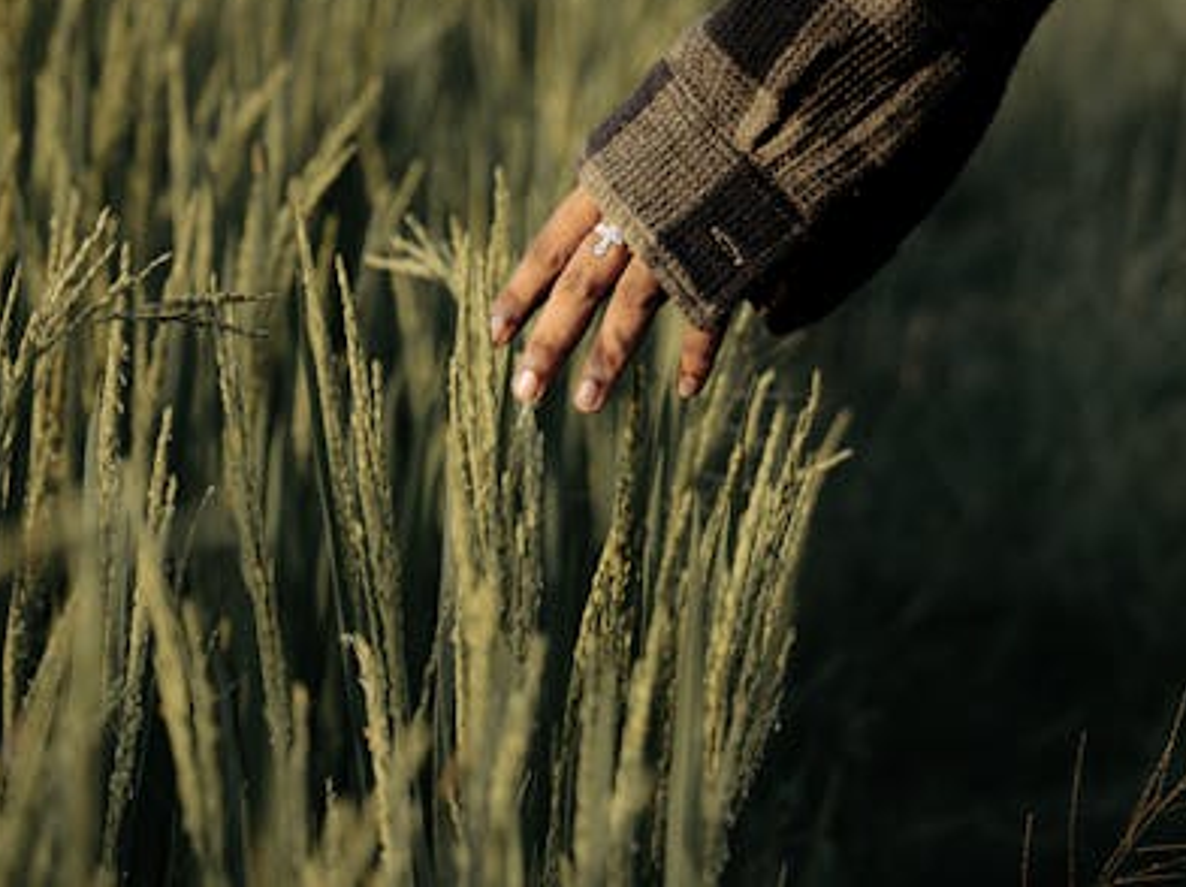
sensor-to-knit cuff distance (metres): 1.20
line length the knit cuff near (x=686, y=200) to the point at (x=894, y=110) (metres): 0.10
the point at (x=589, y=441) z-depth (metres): 1.48
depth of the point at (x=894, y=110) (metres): 1.21
